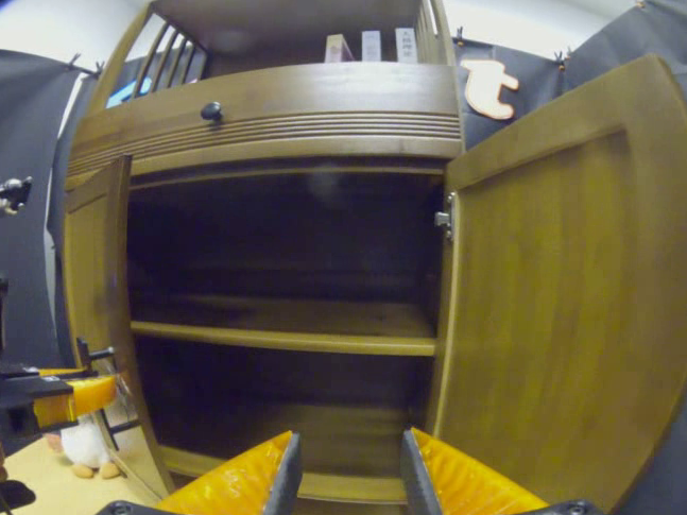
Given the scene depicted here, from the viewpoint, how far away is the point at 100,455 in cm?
43.6

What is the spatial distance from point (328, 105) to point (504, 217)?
24.0 cm

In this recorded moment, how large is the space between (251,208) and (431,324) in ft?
1.548

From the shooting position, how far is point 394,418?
2.114ft

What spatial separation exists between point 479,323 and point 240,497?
0.781 ft

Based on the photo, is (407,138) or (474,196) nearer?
(474,196)

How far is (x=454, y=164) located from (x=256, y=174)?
0.212m

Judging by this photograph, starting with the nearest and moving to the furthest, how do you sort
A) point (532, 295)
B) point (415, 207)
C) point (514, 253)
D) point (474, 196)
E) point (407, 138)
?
1. point (532, 295)
2. point (514, 253)
3. point (474, 196)
4. point (407, 138)
5. point (415, 207)

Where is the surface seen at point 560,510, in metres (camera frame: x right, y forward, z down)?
(0.057, 0.050, 0.071)

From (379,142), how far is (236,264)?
0.489 metres

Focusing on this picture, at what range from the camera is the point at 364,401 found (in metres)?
0.725

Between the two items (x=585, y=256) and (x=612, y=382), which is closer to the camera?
(x=612, y=382)

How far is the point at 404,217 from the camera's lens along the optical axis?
2.259ft

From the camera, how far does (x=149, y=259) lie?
65.6 cm

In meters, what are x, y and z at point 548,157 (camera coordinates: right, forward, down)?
(0.114, 0.161, -0.069)

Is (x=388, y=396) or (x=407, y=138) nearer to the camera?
(x=407, y=138)

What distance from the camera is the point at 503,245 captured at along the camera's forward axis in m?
0.224

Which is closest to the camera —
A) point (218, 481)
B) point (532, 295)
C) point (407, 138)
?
point (218, 481)

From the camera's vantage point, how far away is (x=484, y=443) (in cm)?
21.6

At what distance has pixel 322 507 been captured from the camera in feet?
1.521

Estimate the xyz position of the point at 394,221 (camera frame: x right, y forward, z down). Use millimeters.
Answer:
(104, 691, -85)

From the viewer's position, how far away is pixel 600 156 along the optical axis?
11.7cm

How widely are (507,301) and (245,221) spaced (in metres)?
0.610
